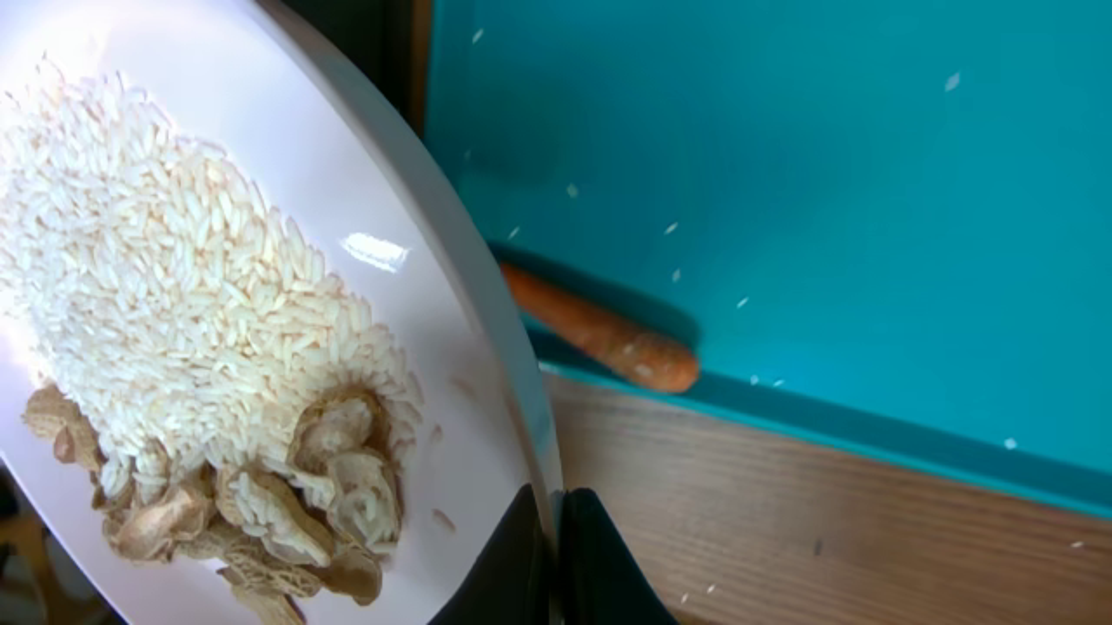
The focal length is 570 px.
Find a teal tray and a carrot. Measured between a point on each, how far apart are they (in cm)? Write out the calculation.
Teal tray: pixel (862, 139), depth ≈ 23.1 cm
Carrot: pixel (647, 356), depth ≈ 25.9 cm
Gap across the image ≈ 12.5 cm
Depth gap = 25.9 - 23.1 = 2.8 cm
Straight-line distance = sqrt(gap across the image^2 + depth gap^2) = sqrt(12.5^2 + 2.8^2) = 12.8 cm
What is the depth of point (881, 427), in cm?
27.1
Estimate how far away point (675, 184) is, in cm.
25.5
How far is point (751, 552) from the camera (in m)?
0.323
